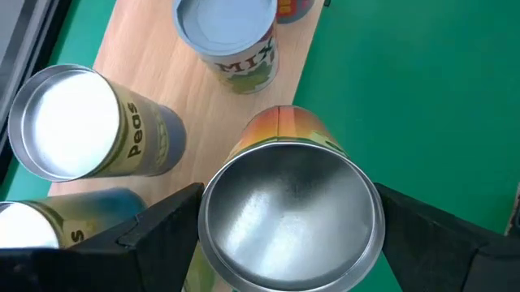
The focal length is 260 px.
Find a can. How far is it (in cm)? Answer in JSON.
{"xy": [91, 130], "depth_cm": 14.7}
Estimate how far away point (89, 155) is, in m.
0.14
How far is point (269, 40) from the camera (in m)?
0.17
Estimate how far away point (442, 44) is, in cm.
36.7
